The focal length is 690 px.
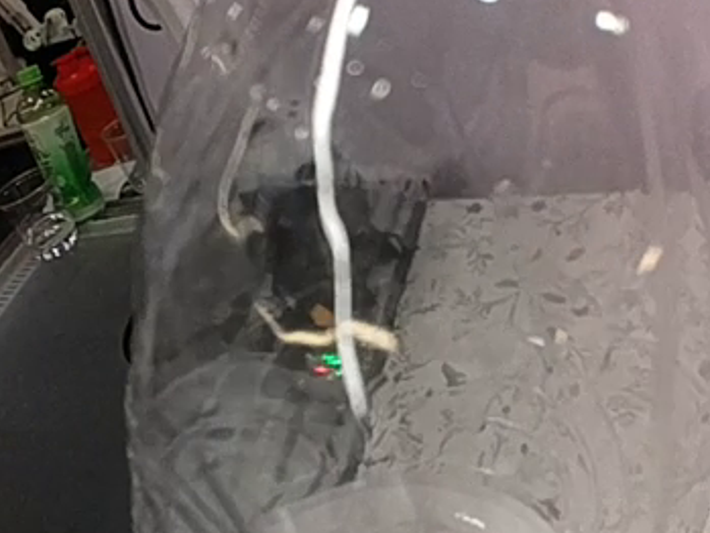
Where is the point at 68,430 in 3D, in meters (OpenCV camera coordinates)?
(-0.247, 0.136, 0.550)

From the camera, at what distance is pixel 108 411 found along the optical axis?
0.56 meters

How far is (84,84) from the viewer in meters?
0.87

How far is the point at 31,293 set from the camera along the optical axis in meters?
0.75

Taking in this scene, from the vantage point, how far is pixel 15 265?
81.6cm

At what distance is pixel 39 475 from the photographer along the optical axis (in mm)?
513

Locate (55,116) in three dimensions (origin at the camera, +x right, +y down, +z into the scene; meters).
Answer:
(-0.366, -0.189, 0.790)

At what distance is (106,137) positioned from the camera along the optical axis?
874 mm

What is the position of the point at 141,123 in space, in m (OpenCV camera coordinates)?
(-0.240, -0.164, 0.750)

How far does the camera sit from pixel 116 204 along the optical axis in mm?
864

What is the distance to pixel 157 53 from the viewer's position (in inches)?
27.70

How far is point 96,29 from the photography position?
67.3 centimetres
